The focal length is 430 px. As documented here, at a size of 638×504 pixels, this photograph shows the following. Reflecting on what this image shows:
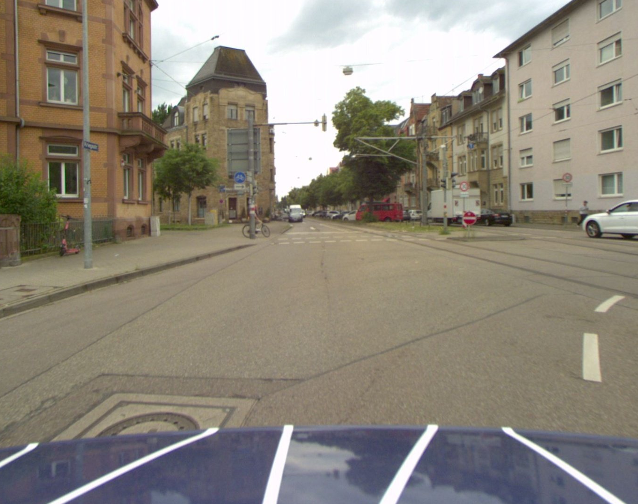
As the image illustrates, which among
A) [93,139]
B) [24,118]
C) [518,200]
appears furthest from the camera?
[518,200]

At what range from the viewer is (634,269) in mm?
11135

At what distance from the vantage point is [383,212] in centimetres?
4158

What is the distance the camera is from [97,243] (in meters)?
15.6

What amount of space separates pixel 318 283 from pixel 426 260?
490 centimetres

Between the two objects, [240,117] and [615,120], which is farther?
[240,117]

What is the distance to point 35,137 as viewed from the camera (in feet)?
49.5

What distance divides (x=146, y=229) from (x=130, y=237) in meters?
2.08

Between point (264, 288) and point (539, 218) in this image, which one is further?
point (539, 218)

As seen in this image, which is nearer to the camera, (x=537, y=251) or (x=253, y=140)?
(x=537, y=251)

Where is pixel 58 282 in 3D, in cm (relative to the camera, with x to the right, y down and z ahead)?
(-572, 67, 898)

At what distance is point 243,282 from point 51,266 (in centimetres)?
581

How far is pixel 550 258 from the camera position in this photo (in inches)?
536

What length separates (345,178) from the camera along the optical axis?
4921 cm

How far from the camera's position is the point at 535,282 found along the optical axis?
9.56 metres

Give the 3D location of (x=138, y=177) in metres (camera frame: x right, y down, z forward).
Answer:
(-8.90, -3.66, 20.01)

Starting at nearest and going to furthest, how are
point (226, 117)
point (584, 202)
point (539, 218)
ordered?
point (584, 202) < point (539, 218) < point (226, 117)

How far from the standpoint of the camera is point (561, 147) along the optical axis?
32.8 meters

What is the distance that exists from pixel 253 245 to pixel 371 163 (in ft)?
68.4

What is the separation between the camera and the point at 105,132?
16.4m

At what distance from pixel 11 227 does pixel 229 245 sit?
29.8 ft

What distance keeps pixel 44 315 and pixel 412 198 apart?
209 ft

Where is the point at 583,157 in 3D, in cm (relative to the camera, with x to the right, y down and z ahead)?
(1812, -659, 3038)
